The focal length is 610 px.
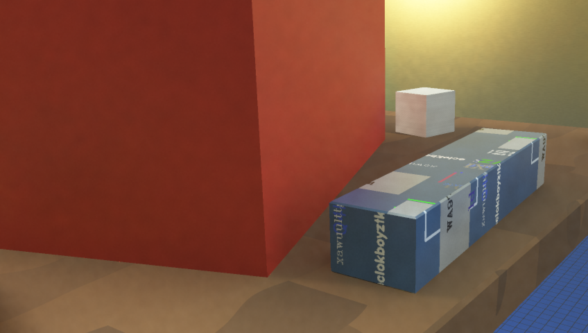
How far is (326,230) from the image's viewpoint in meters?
0.33

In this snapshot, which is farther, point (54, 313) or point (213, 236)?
point (213, 236)

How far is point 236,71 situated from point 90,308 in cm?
11.6

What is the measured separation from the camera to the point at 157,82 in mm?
268

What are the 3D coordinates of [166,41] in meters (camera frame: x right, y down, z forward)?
(-0.055, -0.054, 0.262)

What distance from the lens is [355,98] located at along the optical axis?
42.9cm

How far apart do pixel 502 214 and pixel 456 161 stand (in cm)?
4.0

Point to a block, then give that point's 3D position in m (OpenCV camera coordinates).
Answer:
(425, 112), at (0.118, -0.049, 0.544)

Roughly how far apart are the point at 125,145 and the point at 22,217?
7.8 centimetres

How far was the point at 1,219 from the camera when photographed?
318 mm

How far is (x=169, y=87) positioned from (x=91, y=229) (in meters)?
0.09

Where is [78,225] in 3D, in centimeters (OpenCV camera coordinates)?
(-10.8, 3.0, 30.3)

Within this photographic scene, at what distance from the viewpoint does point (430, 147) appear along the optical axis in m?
0.51

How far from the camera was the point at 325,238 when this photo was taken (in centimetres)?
31.8

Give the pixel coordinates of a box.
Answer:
(433, 207)

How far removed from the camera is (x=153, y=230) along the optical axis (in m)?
0.29

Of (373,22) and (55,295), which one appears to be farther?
(373,22)

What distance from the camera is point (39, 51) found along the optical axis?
28.4 centimetres

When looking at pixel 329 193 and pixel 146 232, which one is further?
pixel 329 193
